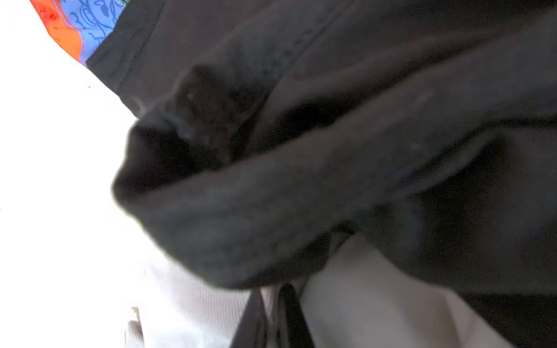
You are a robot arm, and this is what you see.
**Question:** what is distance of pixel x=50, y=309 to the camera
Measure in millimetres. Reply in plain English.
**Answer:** Along the camera's viewing axis, pixel x=50, y=309 is 187mm out.

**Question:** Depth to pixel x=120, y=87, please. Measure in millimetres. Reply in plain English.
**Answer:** Measured from the camera, pixel x=120, y=87 is 145mm away.

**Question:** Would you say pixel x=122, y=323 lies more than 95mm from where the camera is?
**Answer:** Yes

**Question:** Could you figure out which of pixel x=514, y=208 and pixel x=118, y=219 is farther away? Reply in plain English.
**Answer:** From the camera's viewpoint, the farther of pixel x=514, y=208 and pixel x=118, y=219 is pixel x=118, y=219.

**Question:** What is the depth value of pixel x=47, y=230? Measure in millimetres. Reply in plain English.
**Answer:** From the lens, pixel x=47, y=230 is about 189mm away.

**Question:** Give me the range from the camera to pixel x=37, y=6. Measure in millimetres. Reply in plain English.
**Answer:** Relative to the camera, pixel x=37, y=6 sits at a depth of 168mm.

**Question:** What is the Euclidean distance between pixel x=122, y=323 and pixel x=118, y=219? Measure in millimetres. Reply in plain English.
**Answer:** Straight-line distance, pixel x=122, y=323 to pixel x=118, y=219: 59mm.

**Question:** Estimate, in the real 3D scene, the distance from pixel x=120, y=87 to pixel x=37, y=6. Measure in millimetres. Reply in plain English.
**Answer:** The direct distance between pixel x=120, y=87 and pixel x=37, y=6 works out to 92mm.

